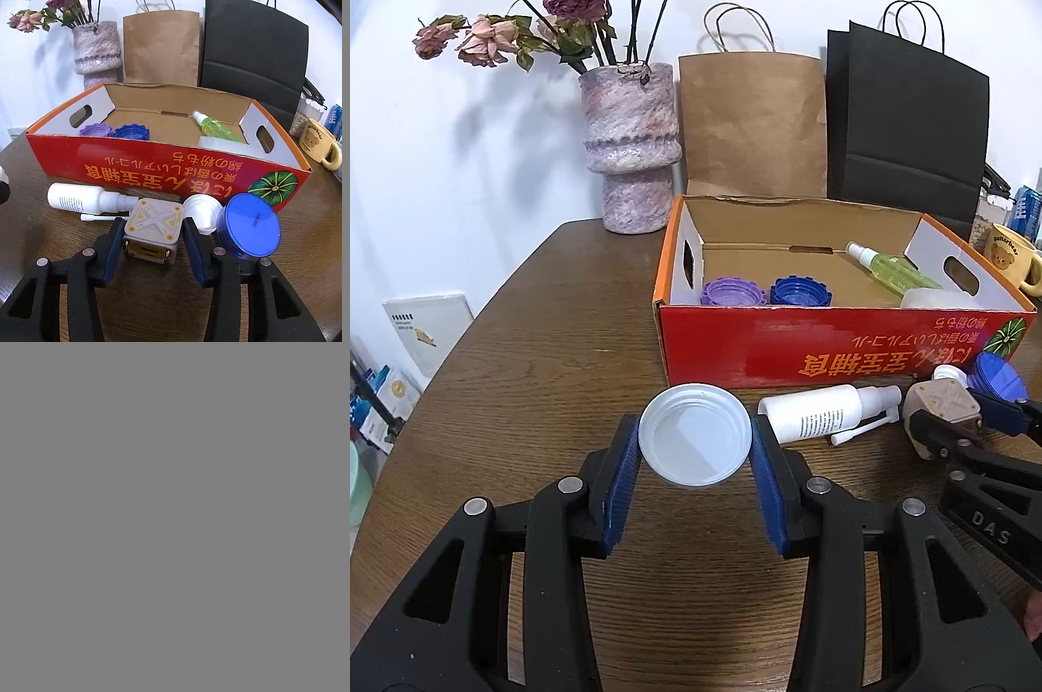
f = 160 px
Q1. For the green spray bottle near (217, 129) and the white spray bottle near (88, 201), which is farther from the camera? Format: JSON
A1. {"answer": "green spray bottle"}

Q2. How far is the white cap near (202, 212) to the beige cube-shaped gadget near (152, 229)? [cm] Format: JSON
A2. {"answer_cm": 5.5}

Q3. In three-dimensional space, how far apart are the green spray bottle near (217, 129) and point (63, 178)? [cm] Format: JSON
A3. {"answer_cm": 23.3}

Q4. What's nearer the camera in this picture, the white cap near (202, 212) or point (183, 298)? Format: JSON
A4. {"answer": "point (183, 298)"}

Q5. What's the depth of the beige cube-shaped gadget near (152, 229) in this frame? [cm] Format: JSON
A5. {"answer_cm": 10.6}

